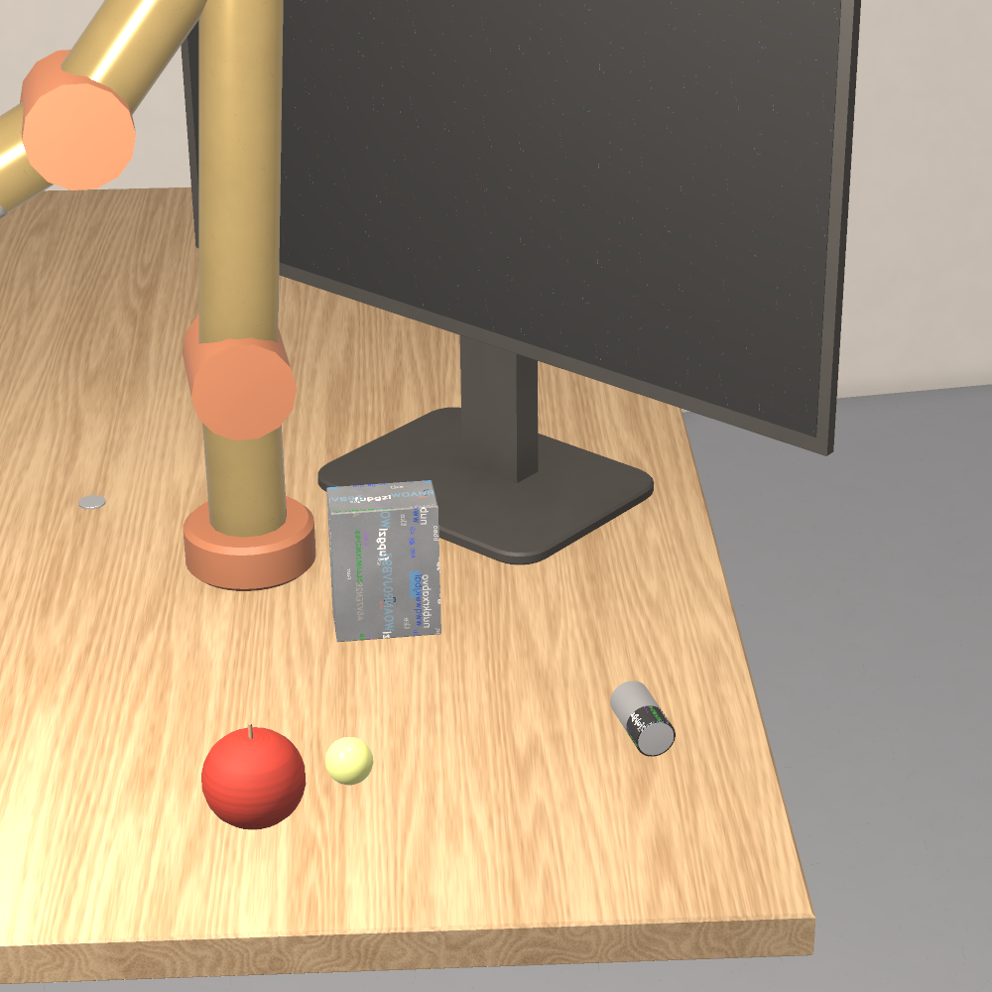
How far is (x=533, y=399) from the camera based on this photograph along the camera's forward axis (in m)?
1.763

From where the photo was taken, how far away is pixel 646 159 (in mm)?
1569

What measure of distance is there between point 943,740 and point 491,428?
62.43 inches

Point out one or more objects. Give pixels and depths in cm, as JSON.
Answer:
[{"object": "box", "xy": [384, 560], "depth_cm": 156.8}, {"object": "coin", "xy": [91, 502], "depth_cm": 177.6}]

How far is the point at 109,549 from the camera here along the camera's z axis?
1.714 meters

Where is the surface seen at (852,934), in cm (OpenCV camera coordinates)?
(42.7, 52.6, 281.5)

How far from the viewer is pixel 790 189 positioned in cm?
150.1

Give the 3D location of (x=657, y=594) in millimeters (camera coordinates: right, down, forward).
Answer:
(113, 69, 1646)

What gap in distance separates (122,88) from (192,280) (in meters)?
0.684

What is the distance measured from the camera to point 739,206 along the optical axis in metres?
1.533

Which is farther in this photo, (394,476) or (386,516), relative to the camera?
(394,476)

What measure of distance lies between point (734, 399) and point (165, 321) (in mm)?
680

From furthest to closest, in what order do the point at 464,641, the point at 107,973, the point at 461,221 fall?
the point at 461,221, the point at 464,641, the point at 107,973

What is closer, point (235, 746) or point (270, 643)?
point (235, 746)

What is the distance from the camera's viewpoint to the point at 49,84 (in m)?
1.489

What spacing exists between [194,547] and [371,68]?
371mm

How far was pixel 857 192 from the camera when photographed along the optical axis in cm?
399.5

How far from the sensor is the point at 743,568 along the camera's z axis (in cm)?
361.9
